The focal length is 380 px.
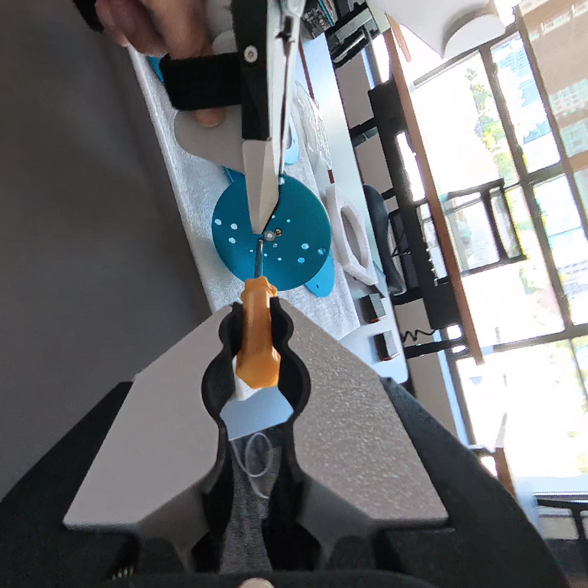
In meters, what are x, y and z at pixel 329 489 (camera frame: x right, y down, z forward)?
(0.006, 0.036, 0.065)

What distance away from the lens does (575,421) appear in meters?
2.982

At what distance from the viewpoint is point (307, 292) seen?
1.253 ft

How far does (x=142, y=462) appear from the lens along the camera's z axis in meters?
0.068

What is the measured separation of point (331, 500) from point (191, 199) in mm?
231

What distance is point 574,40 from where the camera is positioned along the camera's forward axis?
328.8cm

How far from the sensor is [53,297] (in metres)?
0.156

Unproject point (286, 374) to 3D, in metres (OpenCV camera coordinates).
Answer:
(-0.003, 0.023, 0.104)

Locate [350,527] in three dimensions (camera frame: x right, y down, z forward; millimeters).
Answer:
(9, 41, 62)

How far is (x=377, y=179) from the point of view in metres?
3.523

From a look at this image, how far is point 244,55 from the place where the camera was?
0.176 metres

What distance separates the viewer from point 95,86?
0.218 m

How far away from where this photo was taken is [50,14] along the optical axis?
0.678ft
